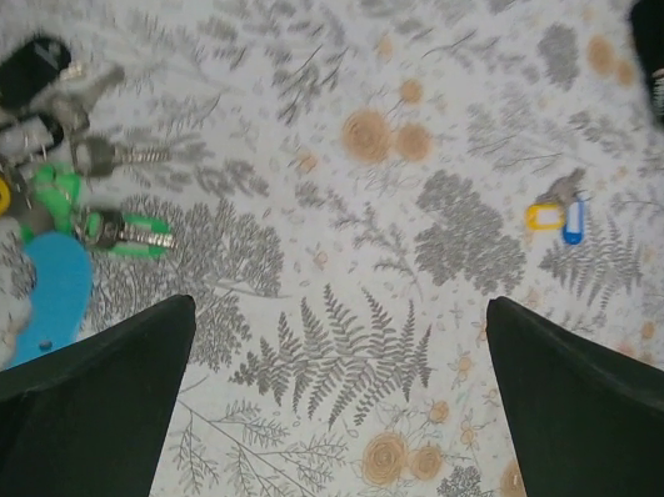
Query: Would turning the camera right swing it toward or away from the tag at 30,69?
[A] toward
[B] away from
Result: [B]
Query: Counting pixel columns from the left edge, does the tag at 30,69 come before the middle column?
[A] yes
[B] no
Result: [A]
